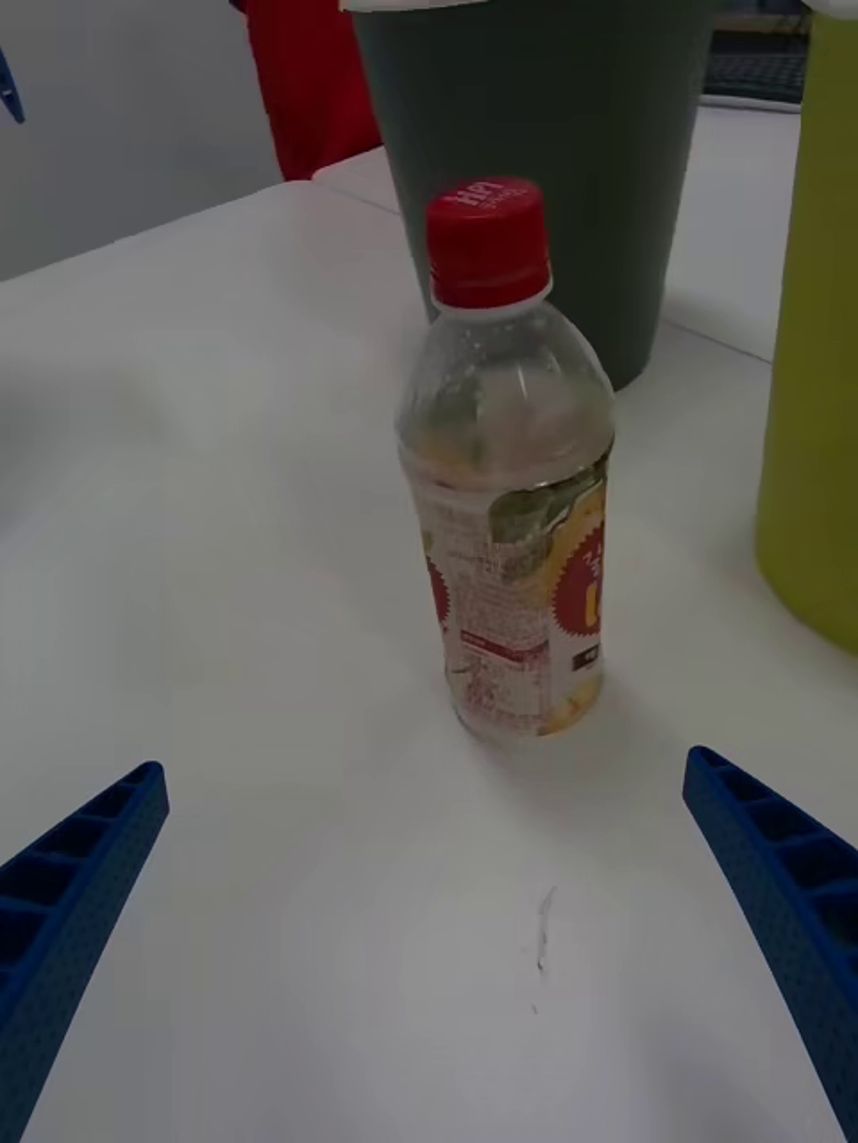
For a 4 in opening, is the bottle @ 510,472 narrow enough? Yes
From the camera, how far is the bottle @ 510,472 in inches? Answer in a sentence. It's 7.9 in away.
